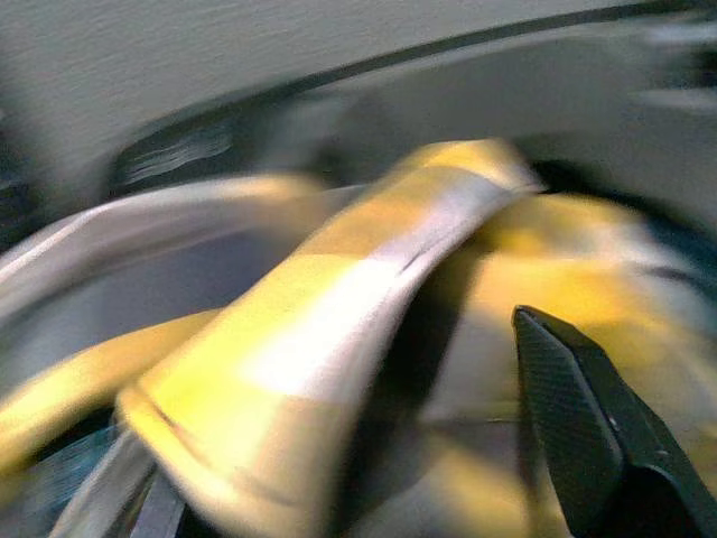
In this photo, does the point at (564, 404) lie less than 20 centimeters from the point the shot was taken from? yes
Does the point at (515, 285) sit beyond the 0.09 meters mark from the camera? yes
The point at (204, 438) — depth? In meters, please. about 0.066 meters
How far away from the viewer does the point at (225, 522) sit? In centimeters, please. about 6.1 centimeters
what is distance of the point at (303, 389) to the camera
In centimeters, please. about 7.1 centimeters
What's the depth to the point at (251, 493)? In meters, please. about 0.063 meters
